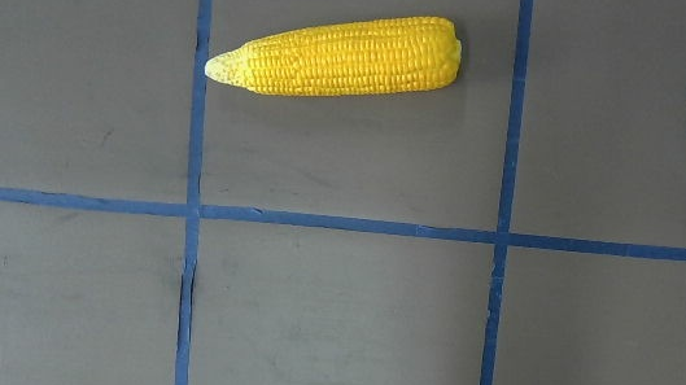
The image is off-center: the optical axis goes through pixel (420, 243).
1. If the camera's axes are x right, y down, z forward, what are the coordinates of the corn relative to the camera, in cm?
(-1.8, -12.7, 40.7)
